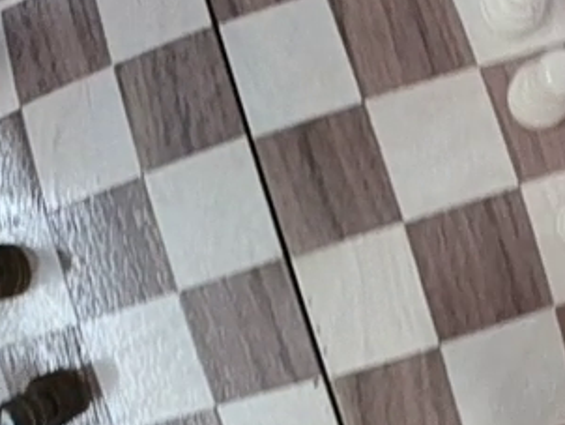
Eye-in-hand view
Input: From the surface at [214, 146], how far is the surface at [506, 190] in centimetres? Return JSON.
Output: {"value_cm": 7}
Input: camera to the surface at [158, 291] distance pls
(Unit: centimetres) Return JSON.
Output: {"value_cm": 16}
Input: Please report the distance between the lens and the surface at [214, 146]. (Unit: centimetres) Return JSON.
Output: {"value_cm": 16}
